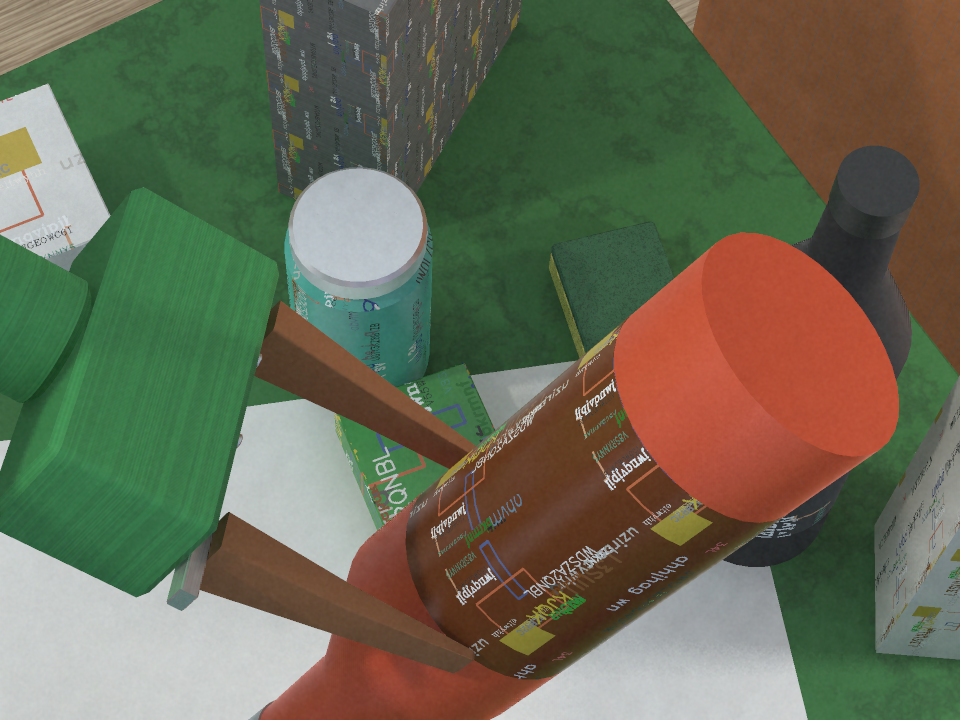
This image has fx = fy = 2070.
(1) Estimate the real-world distance between the jar at pixel (364,268) and the surface at (448,31). (in meters)
Solution: about 0.154 metres
(2) Estimate the real-world distance between the surface at (423,493) and the surface at (79,370). (in meters)
Solution: about 0.136 metres
(3) Estimate the real-world distance between the surface at (274,255) and the surface at (99,35). (in meters)
Solution: about 0.168 metres
(4) Estimate the real-world distance between the surface at (276,133) and the surface at (7,179). (in meters)
Solution: about 0.133 metres
(5) As seen in the photo, which lies farther from the camera: the surface at (79,370) or the surface at (448,31)?
Solution: the surface at (448,31)
(6) Quick one: the surface at (274,255) or the jar at pixel (364,268), which is farther out from the camera?
Solution: the surface at (274,255)
